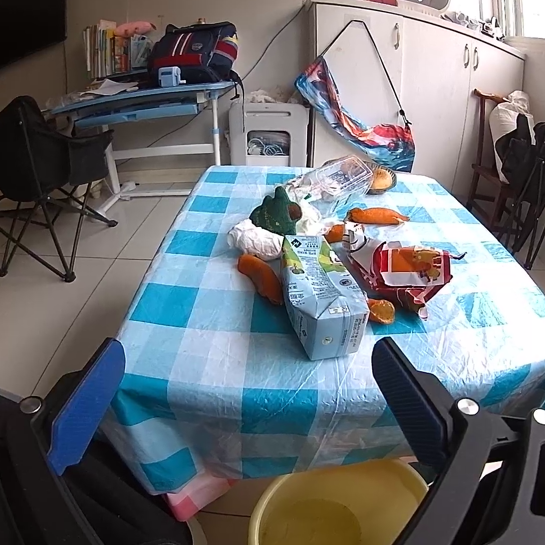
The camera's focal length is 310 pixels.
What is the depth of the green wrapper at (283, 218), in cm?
37.2
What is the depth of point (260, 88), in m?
1.406
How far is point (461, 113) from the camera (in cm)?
114.0
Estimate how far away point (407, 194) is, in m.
0.506
